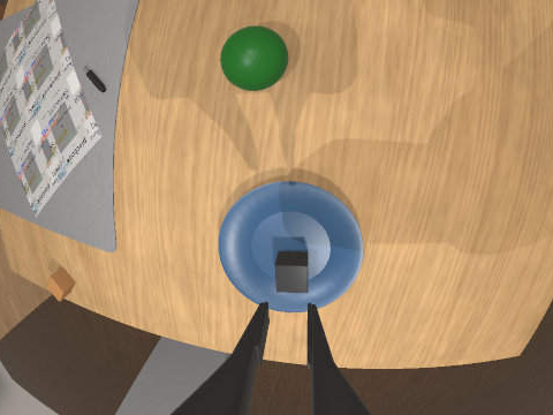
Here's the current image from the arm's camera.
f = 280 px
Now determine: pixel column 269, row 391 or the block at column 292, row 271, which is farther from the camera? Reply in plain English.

I'd go with pixel column 269, row 391.

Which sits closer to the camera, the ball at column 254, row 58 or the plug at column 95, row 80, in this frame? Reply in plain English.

I'd say the ball.

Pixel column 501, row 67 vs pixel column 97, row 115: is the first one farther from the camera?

No.

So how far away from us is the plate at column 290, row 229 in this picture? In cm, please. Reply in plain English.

27.1 cm from the camera.

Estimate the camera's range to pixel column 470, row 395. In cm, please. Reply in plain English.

142.4 cm or so.

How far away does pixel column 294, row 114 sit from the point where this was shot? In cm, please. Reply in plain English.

I'd say 24.3 cm.

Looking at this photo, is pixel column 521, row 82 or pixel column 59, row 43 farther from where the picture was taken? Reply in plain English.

Pixel column 59, row 43.

